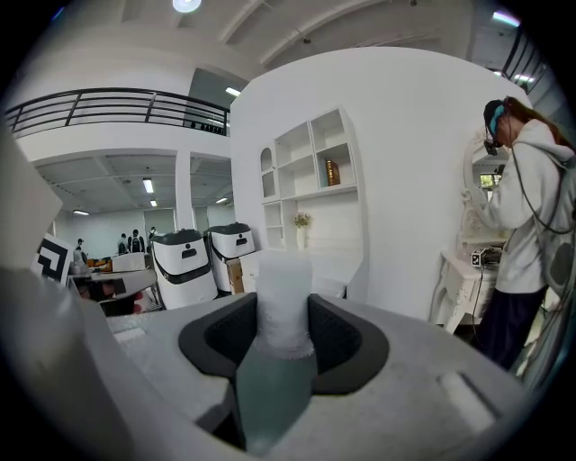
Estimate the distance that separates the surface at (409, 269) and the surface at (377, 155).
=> 93.0 centimetres.
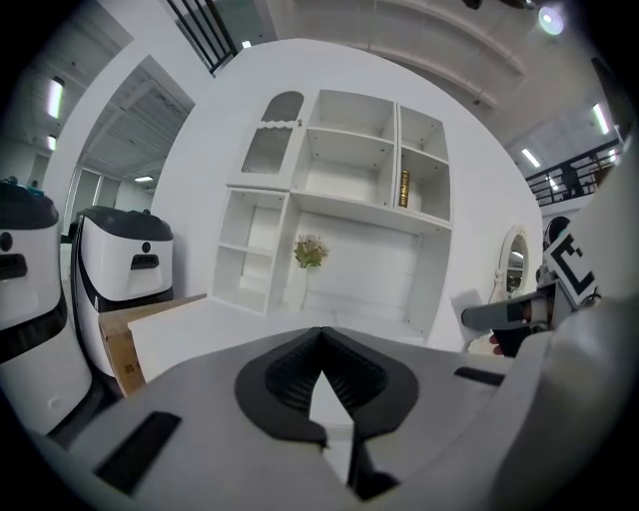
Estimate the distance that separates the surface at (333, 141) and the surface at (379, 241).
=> 54.7 centimetres.
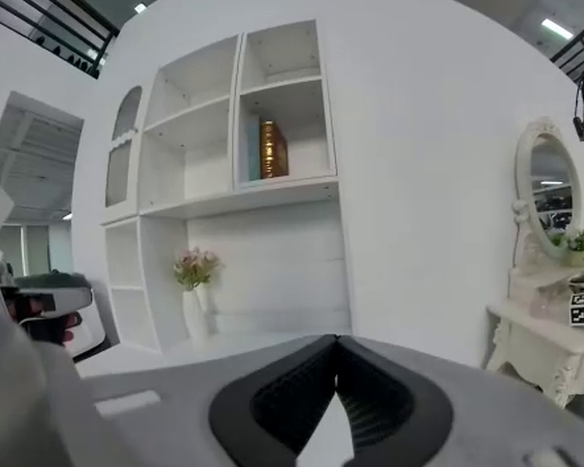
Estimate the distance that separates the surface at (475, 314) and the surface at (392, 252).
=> 47.7 centimetres.
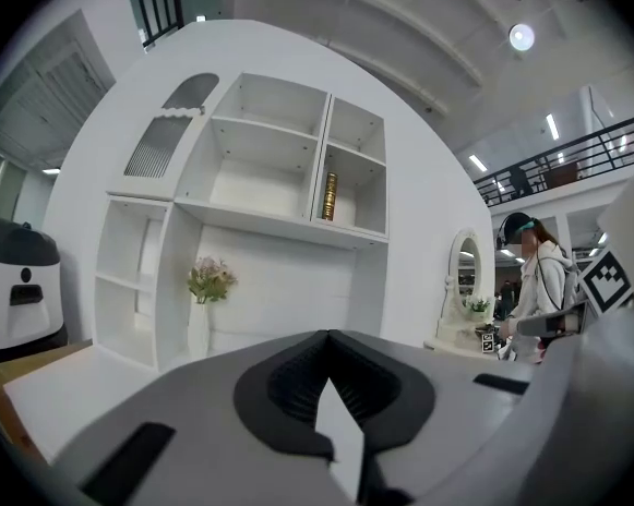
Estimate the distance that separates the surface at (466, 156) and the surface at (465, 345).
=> 559.7 centimetres.
